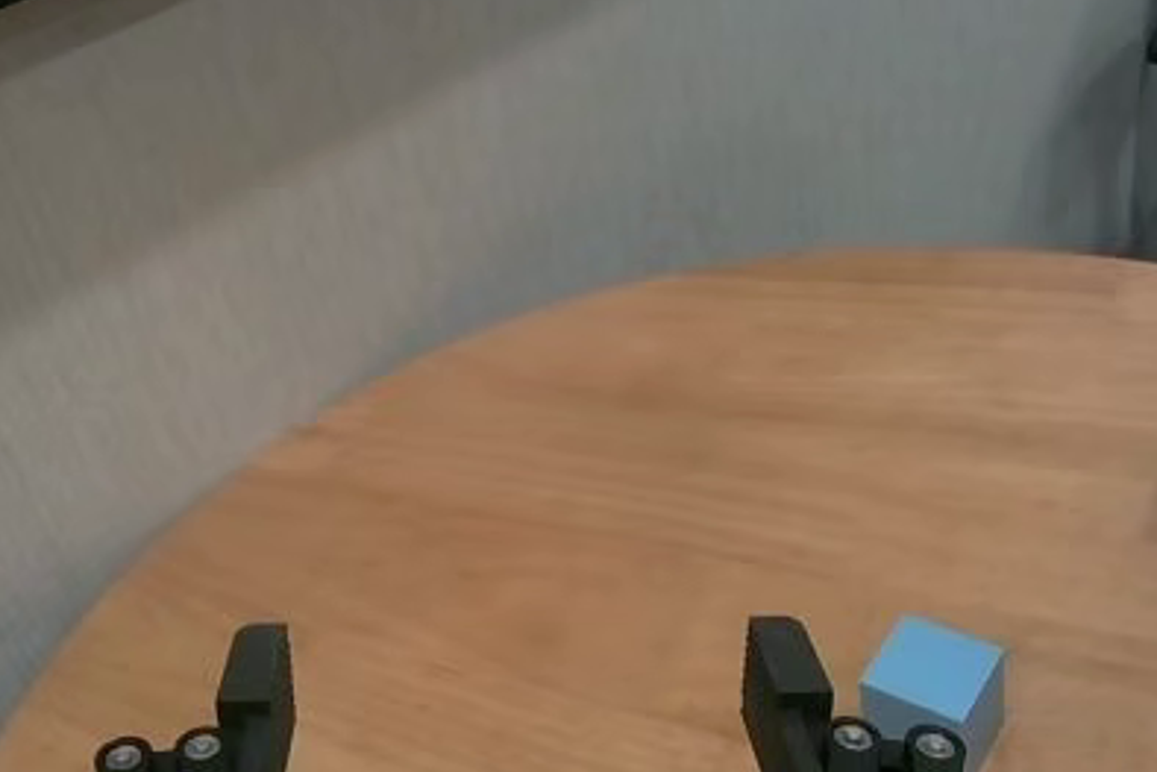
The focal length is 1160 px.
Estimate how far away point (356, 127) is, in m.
0.562
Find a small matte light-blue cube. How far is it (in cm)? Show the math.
Pixel: (932, 673)
Edges: (877, 656), (1004, 724)
Size in pixels = √((1004 − 877)² + (724 − 656)²) = 144 px
True size ≈ 4.1 cm
Depth = focal length × true size ÷ size in pixels = 1160 × 4.1 ÷ 144 = 33.0 cm
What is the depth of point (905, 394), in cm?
47.7
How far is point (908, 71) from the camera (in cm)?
92.2
